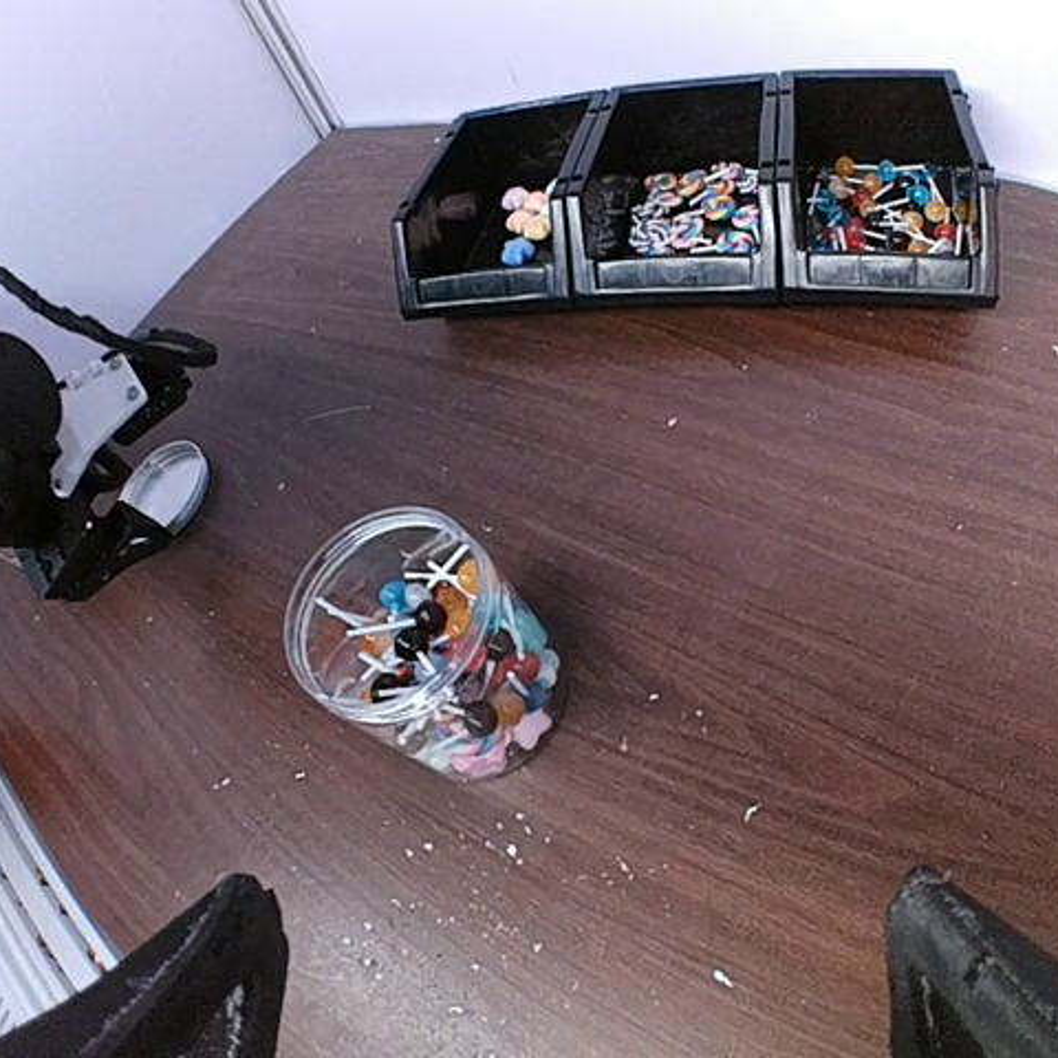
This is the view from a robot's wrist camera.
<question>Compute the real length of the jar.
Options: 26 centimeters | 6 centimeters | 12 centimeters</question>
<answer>12 centimeters</answer>
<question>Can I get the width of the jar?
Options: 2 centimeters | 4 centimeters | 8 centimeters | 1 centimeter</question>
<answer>8 centimeters</answer>
